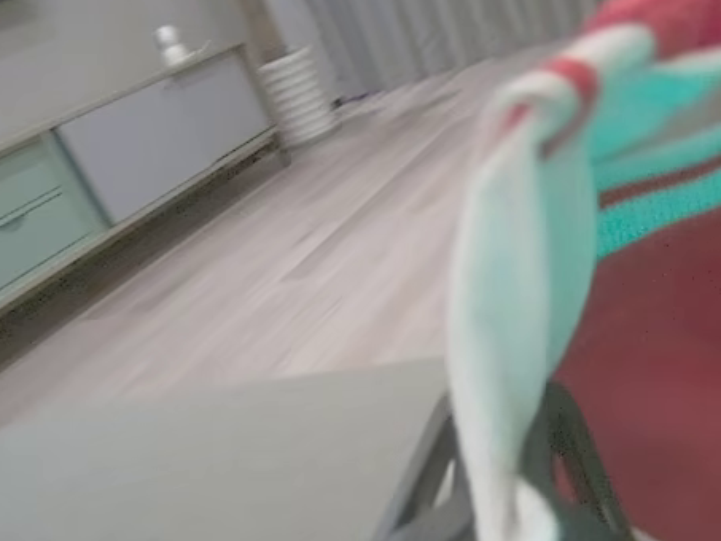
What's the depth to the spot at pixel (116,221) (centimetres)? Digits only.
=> 253
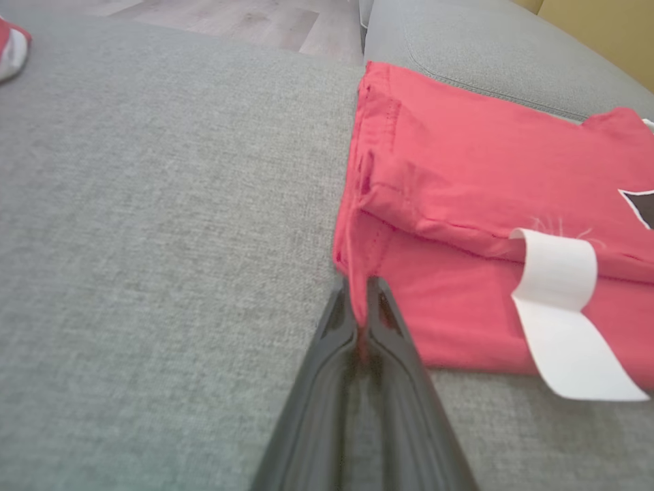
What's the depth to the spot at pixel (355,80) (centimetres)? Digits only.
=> 23
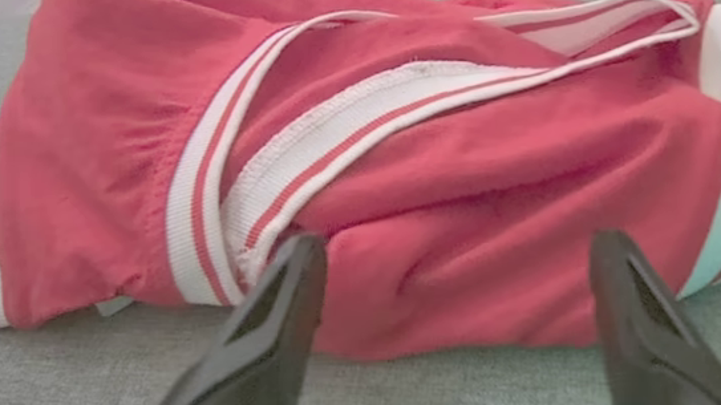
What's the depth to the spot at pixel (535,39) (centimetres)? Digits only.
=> 20
